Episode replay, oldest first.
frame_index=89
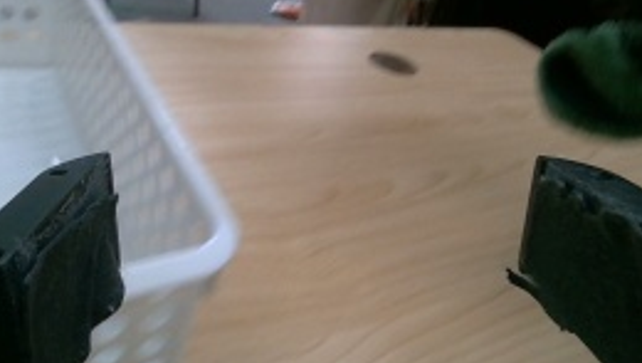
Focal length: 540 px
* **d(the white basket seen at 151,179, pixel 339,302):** 11 cm.
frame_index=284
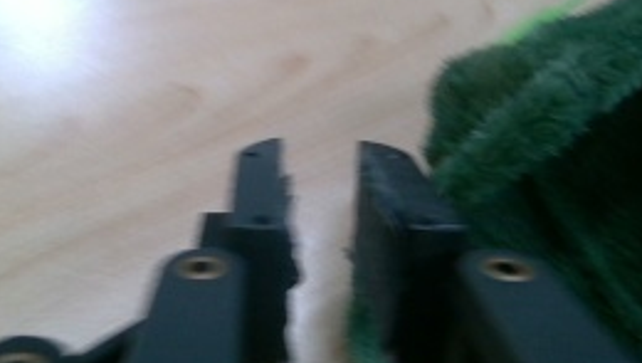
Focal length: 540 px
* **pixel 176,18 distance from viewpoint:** 21 cm.
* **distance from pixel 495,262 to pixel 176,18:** 17 cm.
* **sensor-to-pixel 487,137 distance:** 11 cm.
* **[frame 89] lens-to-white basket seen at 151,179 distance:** 20 cm.
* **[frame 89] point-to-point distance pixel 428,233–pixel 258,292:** 12 cm.
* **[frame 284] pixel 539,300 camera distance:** 7 cm.
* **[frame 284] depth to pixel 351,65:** 22 cm.
